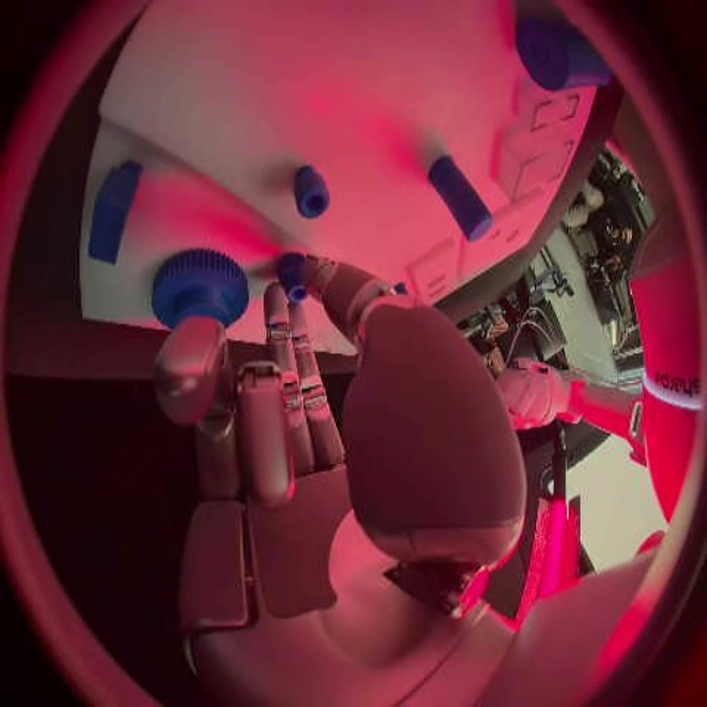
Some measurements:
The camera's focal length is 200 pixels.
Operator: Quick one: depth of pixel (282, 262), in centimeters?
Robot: 11.6 centimeters.
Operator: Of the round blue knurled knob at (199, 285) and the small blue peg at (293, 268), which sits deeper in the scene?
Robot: The small blue peg is farther.
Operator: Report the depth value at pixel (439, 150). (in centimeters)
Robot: Approximately 7.4 centimeters.
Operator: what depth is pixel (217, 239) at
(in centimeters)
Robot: That's 8.3 centimeters.
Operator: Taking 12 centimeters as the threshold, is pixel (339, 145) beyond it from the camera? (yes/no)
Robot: no
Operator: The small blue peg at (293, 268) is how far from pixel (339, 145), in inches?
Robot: It's about 2.5 inches.
